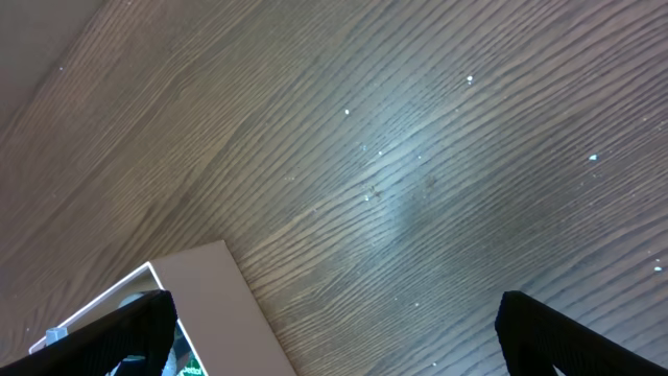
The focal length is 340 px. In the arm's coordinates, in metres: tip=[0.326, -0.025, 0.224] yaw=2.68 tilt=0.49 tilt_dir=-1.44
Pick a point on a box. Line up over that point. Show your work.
Box: pixel (223, 325)
Where the gripper would land: (403, 217)
Error right in the picture ≈ -0.156 m
Error up in the picture ≈ -0.100 m
Picture right, in the arm's axes = (cos(yaw), sin(yaw)) = (cos(2.68), sin(2.68)) = (-0.895, 0.445)
Picture up, in the arm's axes = (-sin(yaw), cos(yaw)) = (-0.445, -0.895)
Move = error right * picture right + error up * picture up = -0.156 * (-0.895, 0.445) + (-0.100) * (-0.445, -0.895) = (0.184, 0.020) m
Goal = tip + move = (0.326, -0.025) + (0.184, 0.020) = (0.510, -0.005) m
Length of the move = sqrt(0.184^2 + 0.020^2) = 0.185 m
Lined up before moving (within 0.02 m)? 0.185 >= 0.02, so no
